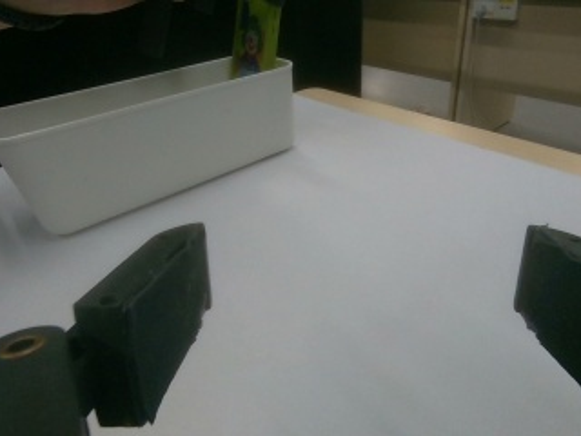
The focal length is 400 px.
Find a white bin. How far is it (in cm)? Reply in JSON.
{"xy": [100, 149], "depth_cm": 32.3}
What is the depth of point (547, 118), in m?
2.170
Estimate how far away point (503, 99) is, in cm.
201.3
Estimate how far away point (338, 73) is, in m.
1.268
